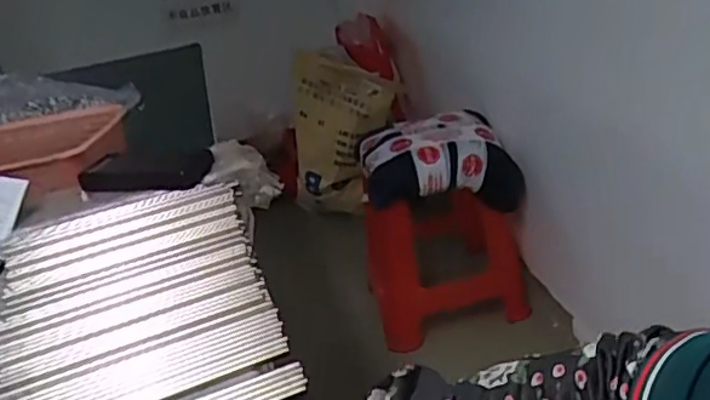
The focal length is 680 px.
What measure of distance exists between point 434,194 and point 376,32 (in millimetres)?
922

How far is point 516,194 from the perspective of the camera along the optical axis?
5.078 feet

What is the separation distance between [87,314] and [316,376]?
3.179 feet

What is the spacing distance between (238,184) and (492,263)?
88.2 centimetres

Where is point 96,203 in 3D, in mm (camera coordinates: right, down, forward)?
(-304, 5, 853)

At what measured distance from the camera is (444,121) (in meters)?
1.62

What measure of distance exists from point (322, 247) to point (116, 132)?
2.987 feet

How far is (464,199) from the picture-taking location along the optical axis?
60.12 inches

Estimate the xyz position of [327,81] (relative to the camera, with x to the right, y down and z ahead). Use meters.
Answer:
(-0.078, -0.363, 2.133)

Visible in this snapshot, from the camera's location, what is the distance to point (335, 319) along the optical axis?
1.61 meters

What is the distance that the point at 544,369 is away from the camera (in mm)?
355

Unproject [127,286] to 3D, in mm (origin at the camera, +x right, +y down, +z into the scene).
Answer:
(-215, 84, 679)

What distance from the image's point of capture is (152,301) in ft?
2.14

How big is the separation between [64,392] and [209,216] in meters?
0.24

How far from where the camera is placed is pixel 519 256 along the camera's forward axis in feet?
5.29

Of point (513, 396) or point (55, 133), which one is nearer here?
point (513, 396)

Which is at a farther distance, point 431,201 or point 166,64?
point 431,201

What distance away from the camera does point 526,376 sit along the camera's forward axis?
0.35 m

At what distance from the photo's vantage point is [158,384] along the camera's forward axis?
1.883 ft

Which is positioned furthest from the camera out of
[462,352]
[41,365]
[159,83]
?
[462,352]

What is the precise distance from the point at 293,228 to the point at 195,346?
4.123ft

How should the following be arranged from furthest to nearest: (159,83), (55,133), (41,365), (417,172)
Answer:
(417,172), (159,83), (55,133), (41,365)

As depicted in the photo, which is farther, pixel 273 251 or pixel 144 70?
pixel 273 251
